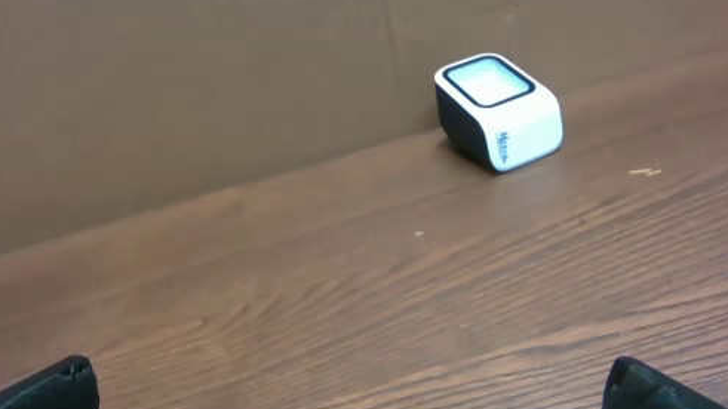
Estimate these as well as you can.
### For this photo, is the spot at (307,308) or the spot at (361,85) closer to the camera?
The spot at (307,308)

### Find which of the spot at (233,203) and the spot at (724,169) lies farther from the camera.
The spot at (233,203)

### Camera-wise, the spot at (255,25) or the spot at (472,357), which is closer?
The spot at (472,357)

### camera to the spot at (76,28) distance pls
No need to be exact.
About 535 millimeters

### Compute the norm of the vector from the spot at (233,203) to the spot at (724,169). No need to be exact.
About 494 millimeters

